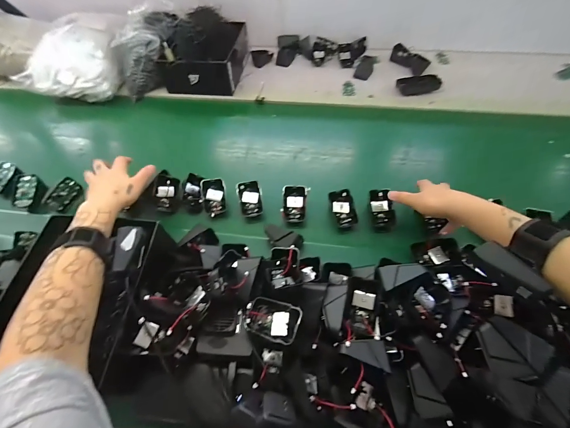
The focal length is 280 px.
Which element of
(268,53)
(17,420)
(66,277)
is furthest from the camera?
(268,53)

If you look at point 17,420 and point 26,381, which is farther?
point 26,381

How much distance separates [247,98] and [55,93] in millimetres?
502

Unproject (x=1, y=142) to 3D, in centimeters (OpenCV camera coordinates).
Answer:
(-77.0, -19.3, 75.5)

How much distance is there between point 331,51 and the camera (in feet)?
2.728

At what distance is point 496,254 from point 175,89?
78.9 centimetres

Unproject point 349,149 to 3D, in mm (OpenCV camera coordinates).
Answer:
(147, -147, 638)

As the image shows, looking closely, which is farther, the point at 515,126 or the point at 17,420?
the point at 515,126

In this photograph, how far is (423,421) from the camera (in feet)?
1.074

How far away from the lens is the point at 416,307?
35.9 centimetres

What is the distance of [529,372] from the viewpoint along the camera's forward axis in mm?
301

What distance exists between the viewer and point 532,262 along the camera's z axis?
286mm

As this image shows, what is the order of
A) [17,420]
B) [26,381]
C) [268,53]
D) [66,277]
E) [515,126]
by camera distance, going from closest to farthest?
[17,420], [26,381], [66,277], [515,126], [268,53]

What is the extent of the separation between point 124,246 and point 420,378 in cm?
41.2

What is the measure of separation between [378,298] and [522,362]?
0.160 meters

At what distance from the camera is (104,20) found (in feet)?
2.604

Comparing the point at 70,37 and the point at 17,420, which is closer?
the point at 17,420

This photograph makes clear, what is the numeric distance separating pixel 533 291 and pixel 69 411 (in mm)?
418

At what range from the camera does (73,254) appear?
1.056 feet

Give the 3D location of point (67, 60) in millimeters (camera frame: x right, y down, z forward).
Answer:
(-563, -399, 722)

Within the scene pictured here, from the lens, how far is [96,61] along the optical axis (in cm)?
71.7

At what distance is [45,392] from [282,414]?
0.730ft

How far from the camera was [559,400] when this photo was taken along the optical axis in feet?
1.002
